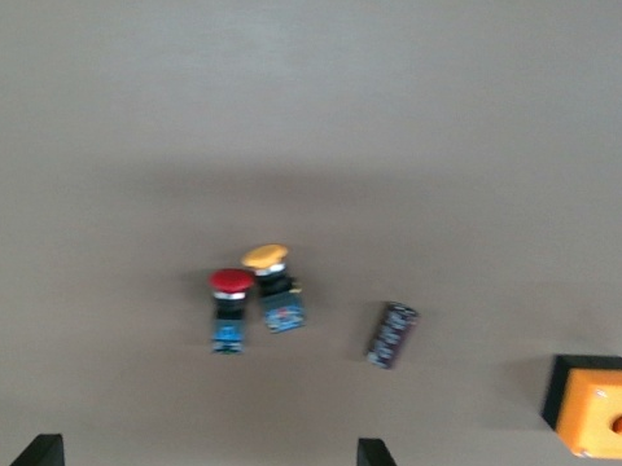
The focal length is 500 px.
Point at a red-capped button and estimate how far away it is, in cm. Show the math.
Location: (228, 280)
Edge pixels: (209, 280), (253, 280)
Size in the image = 253 - 209 = 44 px
Actual size: about 4.1 cm
Distance from the camera = focal length * actual size / size in the image = 500 * 4.1 / 44 = 46.6 cm
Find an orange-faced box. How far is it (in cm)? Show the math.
Location: (600, 408)
Edge pixels: (598, 458), (604, 355)
Size in the image = sqrt((604 - 598)^2 + (458 - 355)^2) = 103 px
Actual size: about 9.9 cm
Distance from the camera = focal length * actual size / size in the image = 500 * 9.9 / 103 = 48.1 cm
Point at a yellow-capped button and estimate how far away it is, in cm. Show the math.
Location: (263, 256)
Edge pixels: (242, 264), (286, 250)
Size in the image = sqrt((286 - 242)^2 + (264 - 250)^2) = 46 px
Actual size: about 4.3 cm
Distance from the camera = focal length * actual size / size in the image = 500 * 4.3 / 46 = 46.7 cm
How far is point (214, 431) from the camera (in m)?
0.554
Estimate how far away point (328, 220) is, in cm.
47.6
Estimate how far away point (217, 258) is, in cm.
49.1
